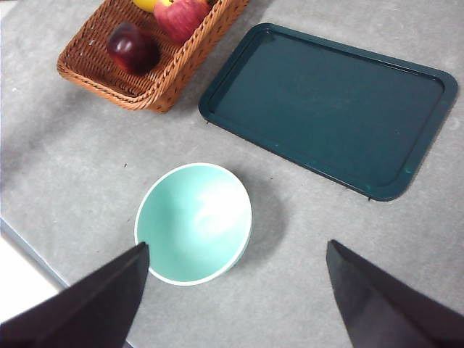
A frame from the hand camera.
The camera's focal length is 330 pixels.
With respect to the fingers, the dark green tray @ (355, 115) is located on the right.
The depth at the bowl @ (193, 217) is 14.8 inches.
Aligning the TCP with the bowl @ (193, 217) requires a shift to the left.
The approach depth from the fingertips to the dark green tray is about 10.3 inches.
